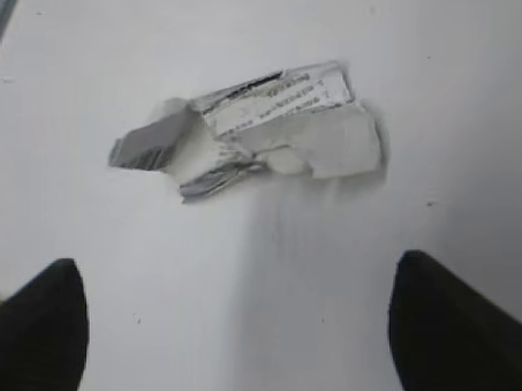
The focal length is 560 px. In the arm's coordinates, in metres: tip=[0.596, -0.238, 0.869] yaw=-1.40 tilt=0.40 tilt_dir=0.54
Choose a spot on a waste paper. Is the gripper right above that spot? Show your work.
Waste paper: pixel (249, 134)
Spot straight below the gripper: (269, 241)
Error right in the image ~ -0.008 m
Error up in the image ~ 0.039 m
Image right, in the arm's axes = (cos(yaw), sin(yaw)) = (cos(-1.40), sin(-1.40)) = (0.170, -0.985)
Image up, in the arm's axes = (-sin(yaw), cos(yaw)) = (0.985, 0.170)
Move = error right * image right + error up * image up = -0.008 * (0.170, -0.985) + 0.039 * (0.985, 0.170) = (0.037, 0.015) m
Target = tip + move = (0.596, -0.238) + (0.037, 0.015) = (0.633, -0.223) m
Length of the move = sqrt(0.037**2 + 0.015**2) = 0.040 m
Lined up (within 0.02 m)? 0.040 >= 0.02, so no
